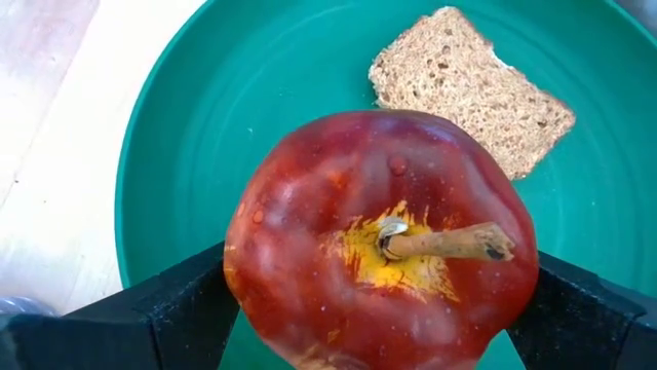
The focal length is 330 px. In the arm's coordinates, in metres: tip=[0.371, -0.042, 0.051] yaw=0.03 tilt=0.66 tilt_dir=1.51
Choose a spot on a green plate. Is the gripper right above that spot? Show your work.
Green plate: pixel (205, 122)
Where the gripper would land: (362, 246)
Error right in the image: about -0.069 m
Error up in the image: about 0.066 m
Image right, in the arm's axes = (cos(yaw), sin(yaw)) = (cos(0.03), sin(0.03)) = (1.000, 0.030)
Image up, in the arm's axes = (-sin(yaw), cos(yaw)) = (-0.030, 1.000)
Move = error right * image right + error up * image up = -0.069 * (1.000, 0.030) + 0.066 * (-0.030, 1.000) = (-0.071, 0.064) m
Goal = tip + move = (0.371, -0.042) + (-0.071, 0.064) = (0.300, 0.022) m
Length of the move = sqrt((-0.071)^2 + 0.064^2) = 0.096 m
Lined up (within 0.02 m)? 0.096 >= 0.02, so no
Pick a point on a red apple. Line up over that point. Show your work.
Red apple: pixel (380, 242)
Where the gripper would land: (362, 246)
Error right in the image: about 0.000 m
Error up in the image: about -0.003 m
Image right, in the arm's axes = (cos(yaw), sin(yaw)) = (cos(0.03), sin(0.03)) = (1.000, 0.030)
Image up, in the arm's axes = (-sin(yaw), cos(yaw)) = (-0.030, 1.000)
Move = error right * image right + error up * image up = 0.000 * (1.000, 0.030) + (-0.003) * (-0.030, 1.000) = (0.000, -0.003) m
Goal = tip + move = (0.371, -0.042) + (0.000, -0.003) = (0.371, -0.045) m
Length of the move = sqrt(0.000^2 + (-0.003)^2) = 0.003 m
Lined up before moving (within 0.02 m)? 0.003 < 0.02, so yes
